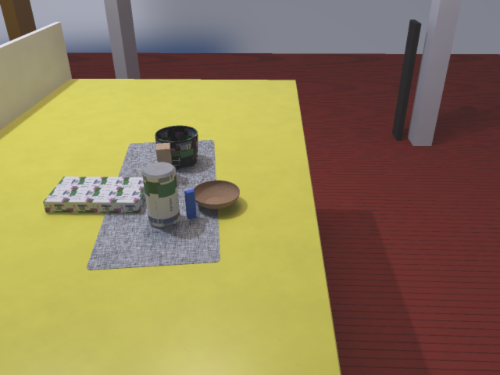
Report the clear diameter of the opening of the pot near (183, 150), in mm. 103
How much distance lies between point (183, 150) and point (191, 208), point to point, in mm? 232
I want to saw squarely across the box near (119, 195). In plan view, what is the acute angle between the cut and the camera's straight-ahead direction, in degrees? 2
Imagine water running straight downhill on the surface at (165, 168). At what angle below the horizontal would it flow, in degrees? 0
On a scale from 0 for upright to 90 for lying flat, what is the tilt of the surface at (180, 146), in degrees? 1
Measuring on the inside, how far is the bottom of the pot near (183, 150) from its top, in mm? 78
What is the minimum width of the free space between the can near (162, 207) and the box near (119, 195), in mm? 31
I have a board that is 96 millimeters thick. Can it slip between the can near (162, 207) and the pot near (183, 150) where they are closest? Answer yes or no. Yes.
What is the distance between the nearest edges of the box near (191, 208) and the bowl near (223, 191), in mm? 10
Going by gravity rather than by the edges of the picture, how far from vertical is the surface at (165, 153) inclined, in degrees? 2
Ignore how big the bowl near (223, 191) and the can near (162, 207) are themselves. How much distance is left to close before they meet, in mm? 37
